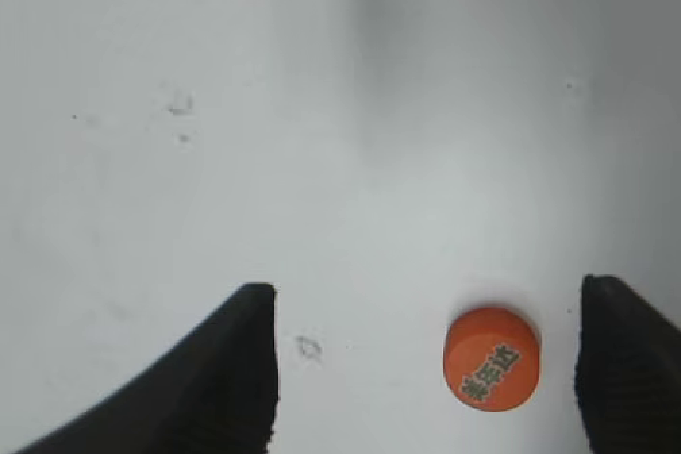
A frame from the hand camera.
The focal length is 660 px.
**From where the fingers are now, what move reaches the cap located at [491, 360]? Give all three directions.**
19 mm right, 53 mm down, 59 mm forward

